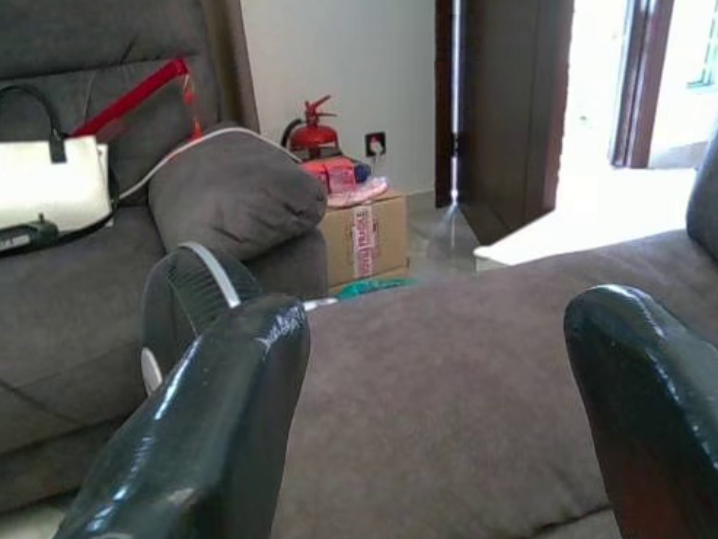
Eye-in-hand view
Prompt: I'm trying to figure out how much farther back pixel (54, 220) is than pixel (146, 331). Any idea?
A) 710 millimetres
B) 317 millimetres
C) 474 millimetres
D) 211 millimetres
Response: B

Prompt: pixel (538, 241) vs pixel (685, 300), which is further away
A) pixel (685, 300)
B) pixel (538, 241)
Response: B

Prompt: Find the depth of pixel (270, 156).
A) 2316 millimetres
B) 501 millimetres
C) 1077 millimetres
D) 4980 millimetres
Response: C

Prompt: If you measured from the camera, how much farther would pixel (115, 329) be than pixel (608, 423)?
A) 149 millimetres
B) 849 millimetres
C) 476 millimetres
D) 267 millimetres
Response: B

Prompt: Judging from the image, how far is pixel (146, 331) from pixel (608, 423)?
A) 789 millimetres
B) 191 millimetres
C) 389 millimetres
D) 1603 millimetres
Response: A

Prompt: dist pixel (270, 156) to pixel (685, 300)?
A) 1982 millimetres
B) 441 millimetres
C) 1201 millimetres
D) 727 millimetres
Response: D

